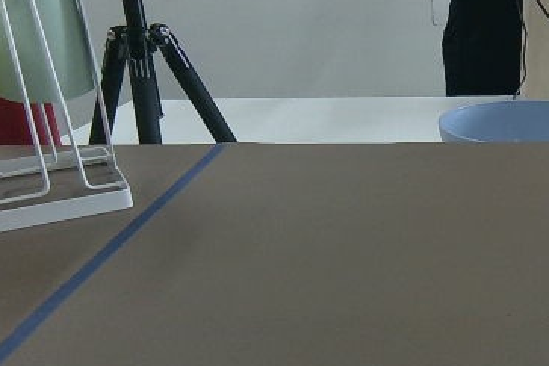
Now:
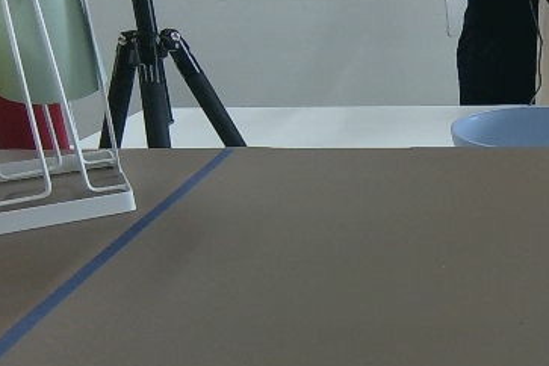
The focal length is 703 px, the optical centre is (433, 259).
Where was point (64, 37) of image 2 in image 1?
[60, 37]
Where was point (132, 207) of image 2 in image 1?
[129, 204]
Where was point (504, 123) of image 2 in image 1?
[490, 117]
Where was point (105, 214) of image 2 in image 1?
[103, 211]
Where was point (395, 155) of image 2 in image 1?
[384, 150]
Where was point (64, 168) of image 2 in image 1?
[59, 165]
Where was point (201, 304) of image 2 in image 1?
[203, 300]
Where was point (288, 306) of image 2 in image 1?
[286, 301]
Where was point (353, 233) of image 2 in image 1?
[346, 229]
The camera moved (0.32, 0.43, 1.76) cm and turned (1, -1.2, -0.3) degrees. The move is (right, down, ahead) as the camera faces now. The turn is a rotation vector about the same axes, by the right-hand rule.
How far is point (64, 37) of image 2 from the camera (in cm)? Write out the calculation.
Match in image 1: (60, 37)
Lens distortion: small
With the camera's turn undone = (60, 37) rotated by (-1, 1.2, 0.3) degrees = (82, 51)
Disparity in x = 82 − 64 = 18 px
Pixels from centre = 82 − 433 = -351 px
Depth = (focal length × move right − pixels from centre × move ahead) ÷ disparity = (703 × 0.32 − (-351) × 1.76) ÷ 18 = (224.96 − (-617.76)) ÷ 18 = 842.72 ÷ 18 = 46.8 cm
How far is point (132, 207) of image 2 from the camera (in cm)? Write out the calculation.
Match in image 1: (129, 204)
Lens distortion: small
With the camera's turn undone = (129, 204) rotated by (-1, 1.2, 0.3) degrees = (147, 215)
Disparity in x = 147 − 132 = 15 px
Pixels from centre = 147 − 433 = -286 px
Depth = (focal length × move right − pixels from centre × move ahead) ÷ disparity = (703 × 0.32 − (-286) × 1.76) ÷ 15 = (224.96 − (-503.36)) ÷ 15 = 728.32 ÷ 15 = 48.6 cm
